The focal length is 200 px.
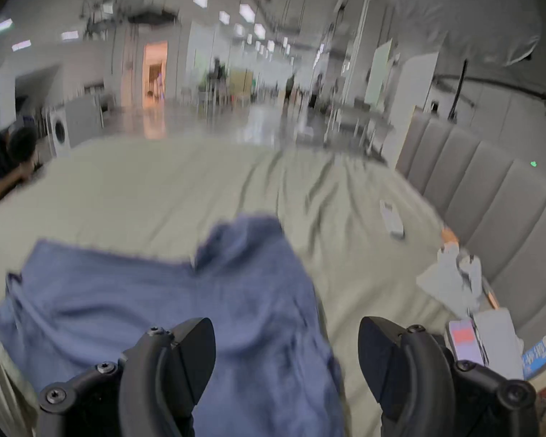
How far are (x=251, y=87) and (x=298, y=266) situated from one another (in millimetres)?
7358

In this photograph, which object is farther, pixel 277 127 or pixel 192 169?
pixel 277 127

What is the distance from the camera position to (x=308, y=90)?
6.009 meters

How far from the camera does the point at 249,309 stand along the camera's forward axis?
11.36 inches

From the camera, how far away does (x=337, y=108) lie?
2.889 metres

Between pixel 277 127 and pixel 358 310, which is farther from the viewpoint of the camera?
pixel 277 127

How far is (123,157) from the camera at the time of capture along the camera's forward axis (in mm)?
744

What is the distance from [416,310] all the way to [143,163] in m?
0.956

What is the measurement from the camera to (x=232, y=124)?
12.643ft

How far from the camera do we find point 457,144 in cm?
50.2

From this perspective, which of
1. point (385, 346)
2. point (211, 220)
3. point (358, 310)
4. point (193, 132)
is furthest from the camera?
point (193, 132)

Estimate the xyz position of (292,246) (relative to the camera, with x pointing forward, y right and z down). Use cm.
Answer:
(41.0, 4.0, 5.7)

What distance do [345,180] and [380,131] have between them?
3.314 meters

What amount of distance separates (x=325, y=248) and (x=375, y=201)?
32.1 centimetres

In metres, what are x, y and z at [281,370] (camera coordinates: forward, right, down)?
(0.215, 0.008, 0.194)

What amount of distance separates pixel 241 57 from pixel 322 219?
7.540 metres

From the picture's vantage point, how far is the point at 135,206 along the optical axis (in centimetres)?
46.1

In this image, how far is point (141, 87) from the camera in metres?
5.319

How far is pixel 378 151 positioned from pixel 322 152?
2875mm

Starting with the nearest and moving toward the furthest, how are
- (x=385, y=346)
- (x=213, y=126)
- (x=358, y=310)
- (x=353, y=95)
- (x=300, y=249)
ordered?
(x=385, y=346) < (x=358, y=310) < (x=300, y=249) < (x=213, y=126) < (x=353, y=95)

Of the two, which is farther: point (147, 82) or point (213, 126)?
point (147, 82)

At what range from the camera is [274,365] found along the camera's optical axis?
22.0cm

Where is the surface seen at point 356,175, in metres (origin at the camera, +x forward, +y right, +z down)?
(0.785, 0.340, -0.182)
